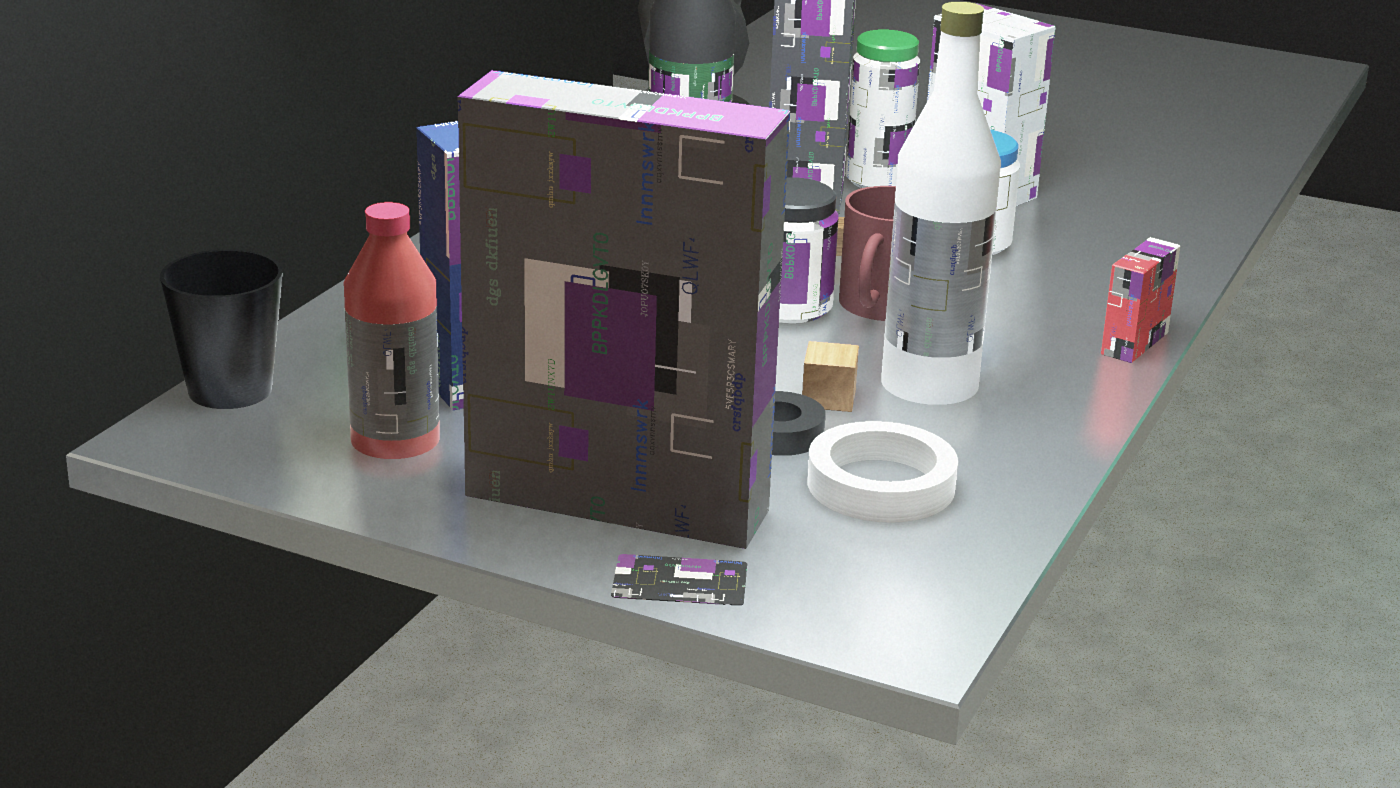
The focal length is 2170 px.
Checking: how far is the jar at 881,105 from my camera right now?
2.02 m
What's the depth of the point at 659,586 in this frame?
1.41 m
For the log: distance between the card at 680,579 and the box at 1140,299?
0.50 m
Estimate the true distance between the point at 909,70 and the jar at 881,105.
0.04 m
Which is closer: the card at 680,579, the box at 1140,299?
the card
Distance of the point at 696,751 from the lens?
2.49 m
